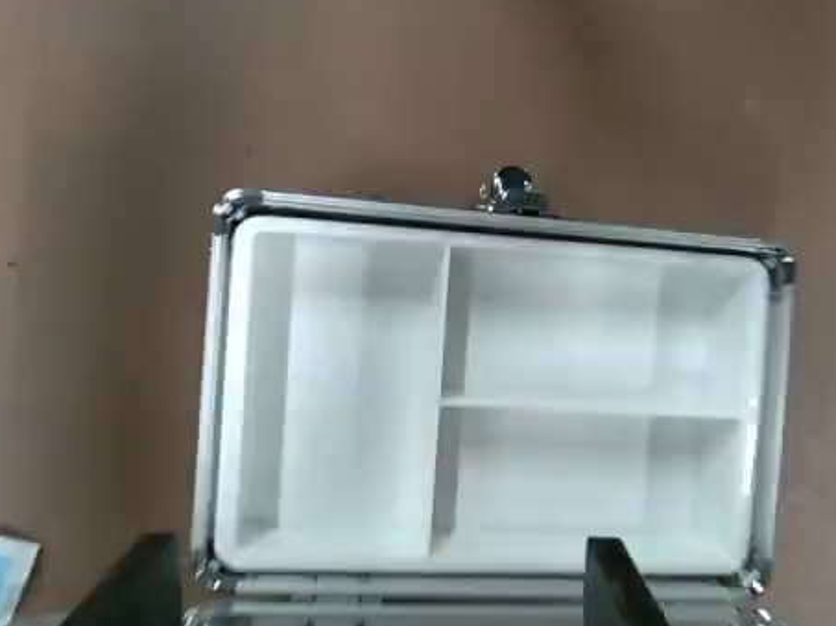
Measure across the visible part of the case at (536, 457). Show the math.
Actual size ≈ 25.1 cm
Opposite edges: (198, 459), (780, 456)
Size in pixels = √((780 − 198)² + (459 − 456)²) = 582 px
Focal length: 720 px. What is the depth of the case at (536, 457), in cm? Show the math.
Distance = focal length × actual size ÷ size in pixels = 720 × 25.1 ÷ 582 = 31.1 cm
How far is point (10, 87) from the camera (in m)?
0.375
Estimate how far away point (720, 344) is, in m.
0.335
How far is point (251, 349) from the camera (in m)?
0.294
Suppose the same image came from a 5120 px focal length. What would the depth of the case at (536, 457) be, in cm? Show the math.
Distance = focal length × actual size ÷ size in pixels = 5120 × 25.1 ÷ 582 = 220.8 cm
